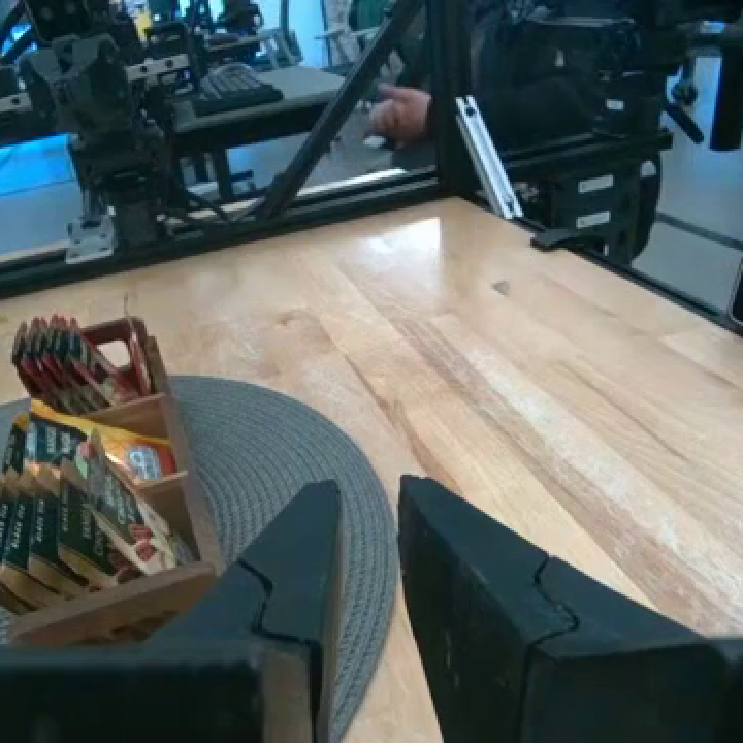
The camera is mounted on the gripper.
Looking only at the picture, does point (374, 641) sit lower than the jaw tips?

Yes.

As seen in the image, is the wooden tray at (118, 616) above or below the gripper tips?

The wooden tray at (118, 616) appears below the gripper tips in the image.

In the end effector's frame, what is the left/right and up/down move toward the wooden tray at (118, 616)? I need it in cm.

It's 7.4 cm left and 10.1 cm down.

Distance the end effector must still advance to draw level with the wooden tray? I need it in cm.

9.3 cm ahead.

